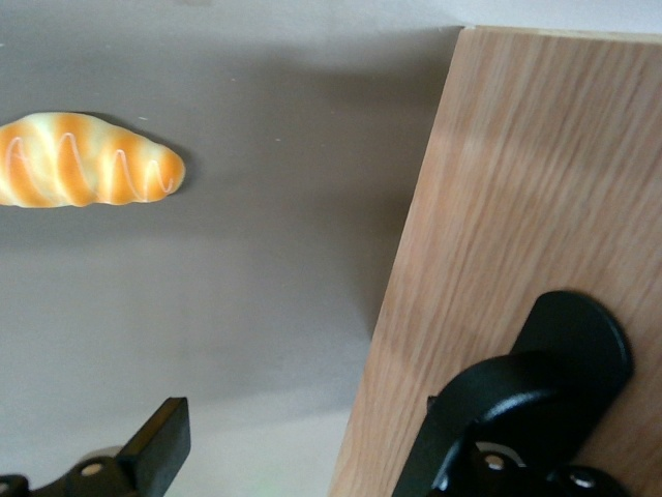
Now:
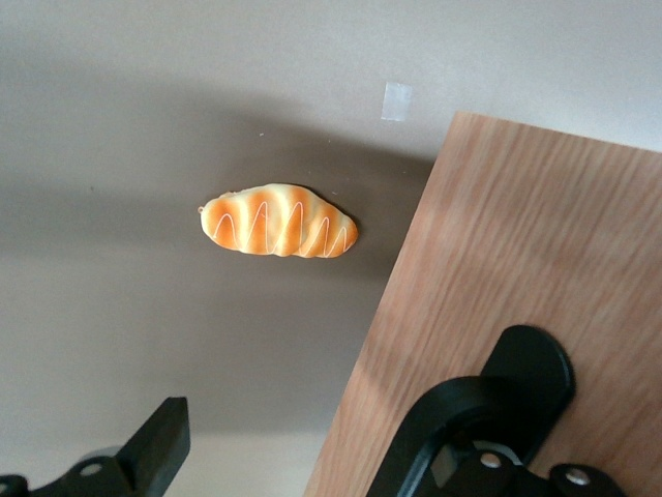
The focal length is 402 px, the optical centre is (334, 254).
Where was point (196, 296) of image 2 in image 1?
[6, 266]
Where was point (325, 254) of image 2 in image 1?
[140, 197]
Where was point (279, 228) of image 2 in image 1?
[50, 170]
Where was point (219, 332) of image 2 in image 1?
[57, 304]
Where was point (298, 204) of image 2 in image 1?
[66, 136]
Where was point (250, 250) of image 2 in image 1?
[26, 202]
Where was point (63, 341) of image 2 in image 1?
out of view
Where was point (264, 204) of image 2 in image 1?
[17, 141]
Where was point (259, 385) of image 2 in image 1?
[133, 355]
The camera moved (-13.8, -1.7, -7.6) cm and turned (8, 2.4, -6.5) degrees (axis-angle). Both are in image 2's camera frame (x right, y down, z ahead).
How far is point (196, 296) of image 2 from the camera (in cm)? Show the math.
In image 1: (6, 266)
Lens distortion: small
Corrected for the turn = (6, 266) rotated by (-8, -2.4, 6.5) degrees = (-28, 284)
Disparity in x = -28 - 196 = -224 px
Pixels from centre = -28 - 334 = -362 px
Depth = (focal length × move right - pixels from centre × move ahead) / disparity = (402 × (-13.8) - (-362) × (-7.6)) / (-224) = (-5547.6 - 2751.2) / (-224) = -8298.8 / (-224) = 37.0 cm
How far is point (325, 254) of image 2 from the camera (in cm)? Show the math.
In image 1: (140, 197)
Lens distortion: small
Corrected for the turn = (140, 197) rotated by (-8, -2.4, 6.5) degrees = (126, 230)
Disparity in x = 126 - 325 = -199 px
Pixels from centre = 126 - 334 = -208 px
Depth = (focal length × move right - pixels from centre × move ahead) / disparity = (402 × (-13.8) - (-208) × (-7.6)) / (-199) = (-5547.6 - 1580.8) / (-199) = -7128.4 / (-199) = 35.8 cm
